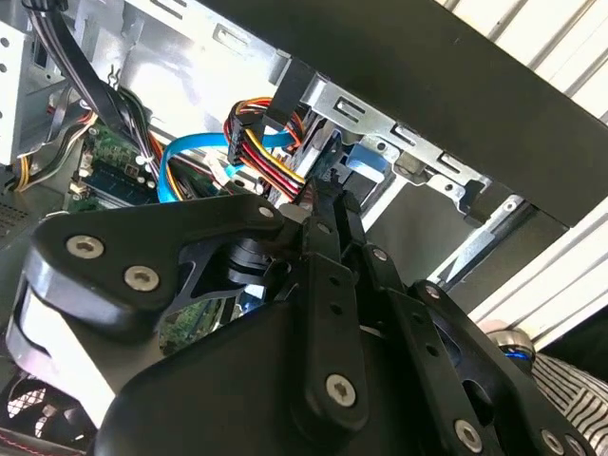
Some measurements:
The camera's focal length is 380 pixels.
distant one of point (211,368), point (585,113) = Point (585,113)
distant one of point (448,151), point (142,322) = Point (448,151)
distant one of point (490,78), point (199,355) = Point (490,78)
